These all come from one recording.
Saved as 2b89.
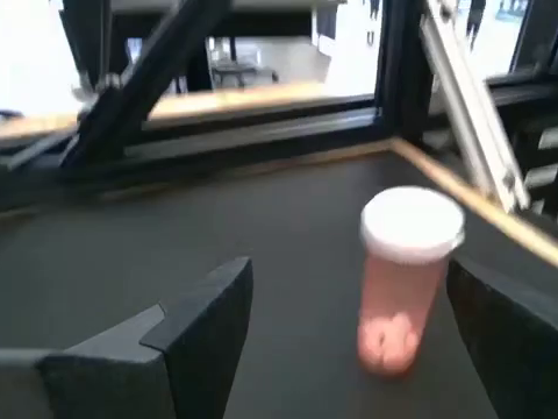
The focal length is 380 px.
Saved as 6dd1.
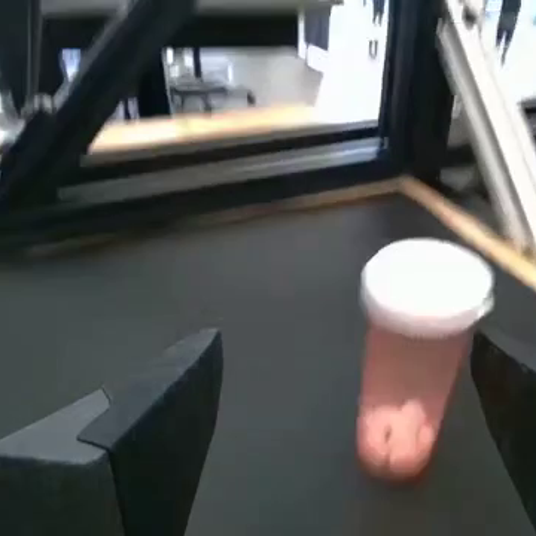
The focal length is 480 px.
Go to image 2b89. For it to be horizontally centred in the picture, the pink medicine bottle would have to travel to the left.
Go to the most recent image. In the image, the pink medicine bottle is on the right.
